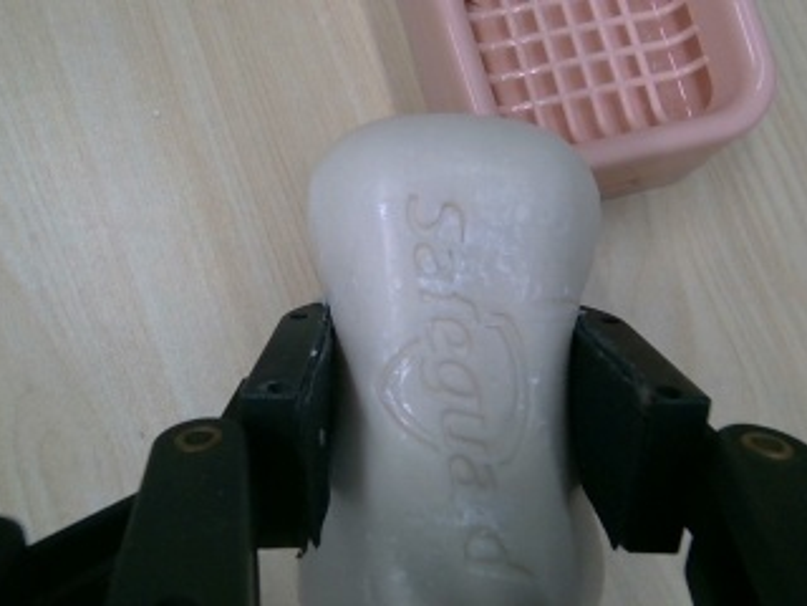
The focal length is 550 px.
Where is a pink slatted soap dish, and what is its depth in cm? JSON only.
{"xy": [601, 77], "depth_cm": 16.0}
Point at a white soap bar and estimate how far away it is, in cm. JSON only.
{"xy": [452, 367], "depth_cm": 6.7}
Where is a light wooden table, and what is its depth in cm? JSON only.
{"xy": [49, 253], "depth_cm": 15.8}
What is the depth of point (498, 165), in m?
0.07
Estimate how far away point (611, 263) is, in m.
0.17
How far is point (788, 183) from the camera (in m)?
0.18
